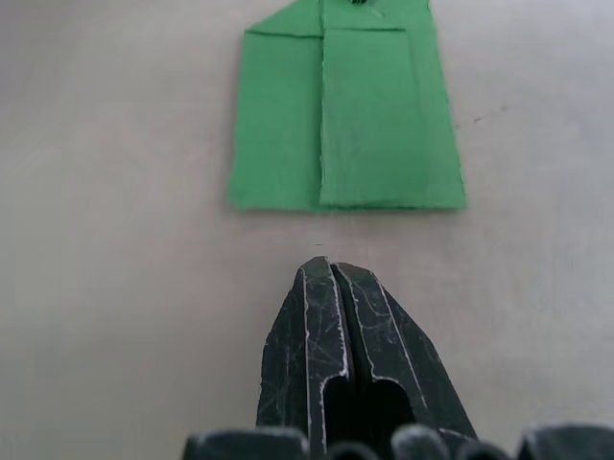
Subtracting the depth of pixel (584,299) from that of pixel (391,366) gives -3.1cm.
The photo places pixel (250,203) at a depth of 10.3cm.
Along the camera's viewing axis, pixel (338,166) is 10.9cm out.
